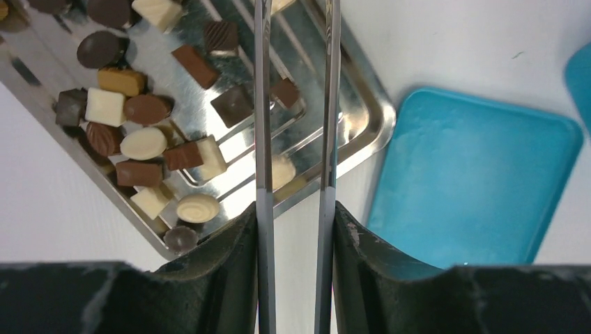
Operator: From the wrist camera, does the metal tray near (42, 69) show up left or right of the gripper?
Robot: Measured against the claw, the metal tray lies left.
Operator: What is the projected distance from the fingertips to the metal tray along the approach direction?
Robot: For the fingertips to be even with the metal tray, the arm must advance 0.144 meters.
